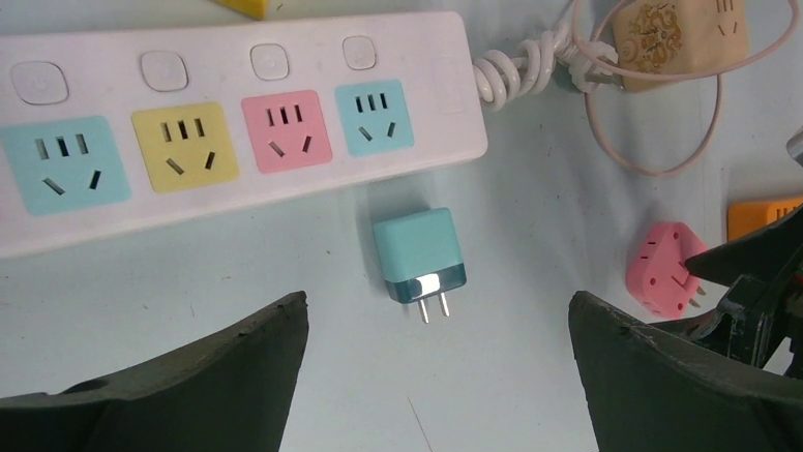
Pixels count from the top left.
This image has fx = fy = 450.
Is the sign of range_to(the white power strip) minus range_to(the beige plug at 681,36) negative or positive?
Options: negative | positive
negative

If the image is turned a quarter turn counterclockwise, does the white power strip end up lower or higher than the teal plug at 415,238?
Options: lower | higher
lower

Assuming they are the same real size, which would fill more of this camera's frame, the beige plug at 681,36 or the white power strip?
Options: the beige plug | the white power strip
the white power strip

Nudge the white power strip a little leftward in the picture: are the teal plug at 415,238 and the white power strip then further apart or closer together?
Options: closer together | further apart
further apart

